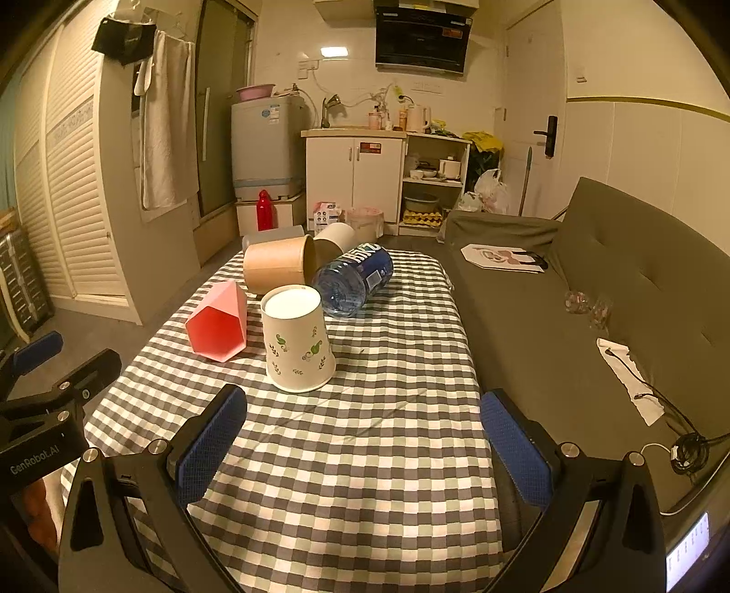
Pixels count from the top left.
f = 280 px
Question: Looking at this photo, is the surface at (514,375) farther from the camera than the surface at (525,126)? Answer yes or no.
Answer: no

Question: Is a white cup in the frame? Answer yes or no.
Answer: yes

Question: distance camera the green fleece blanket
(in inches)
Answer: not in frame

Question: What's the depth of the surface at (453,76) in this frame in inches?
Answer: 66.0 inches

Question: Point to a grey sofa.
Answer: (593,297)

Question: Give the pixel coordinates of a checked tablecloth.
Answer: (365,456)

